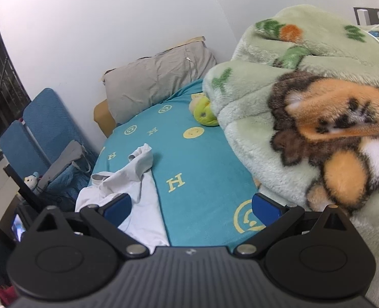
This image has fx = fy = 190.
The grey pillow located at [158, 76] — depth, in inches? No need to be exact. Around 38 inches.
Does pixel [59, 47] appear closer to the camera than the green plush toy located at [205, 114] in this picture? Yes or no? No.
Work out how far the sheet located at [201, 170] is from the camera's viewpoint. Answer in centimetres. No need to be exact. Around 44 centimetres.
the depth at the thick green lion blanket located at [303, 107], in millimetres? Around 155 millimetres.
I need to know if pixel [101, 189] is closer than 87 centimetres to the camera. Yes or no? Yes.
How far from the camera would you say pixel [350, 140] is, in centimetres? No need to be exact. Around 12 centimetres.
